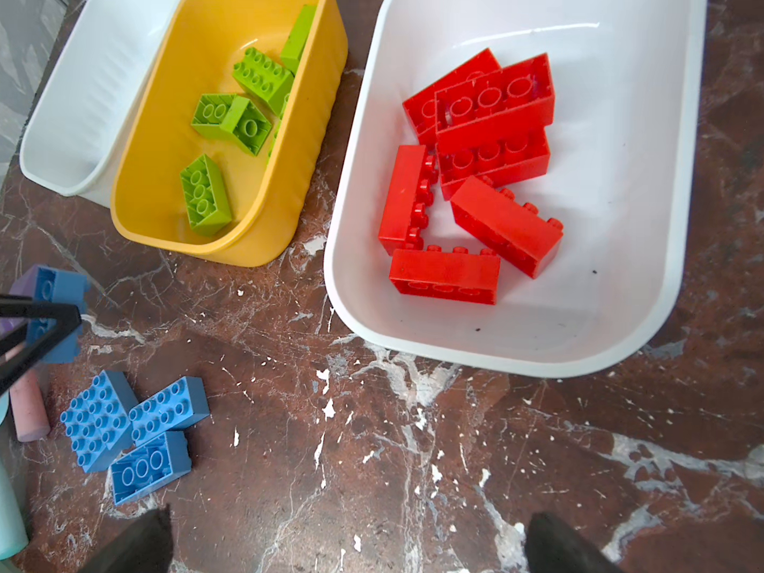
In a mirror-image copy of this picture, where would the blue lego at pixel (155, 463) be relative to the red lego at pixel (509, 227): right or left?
right
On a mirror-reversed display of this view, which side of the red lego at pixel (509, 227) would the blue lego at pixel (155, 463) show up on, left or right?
right
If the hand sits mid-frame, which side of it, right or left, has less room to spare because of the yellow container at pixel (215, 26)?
left
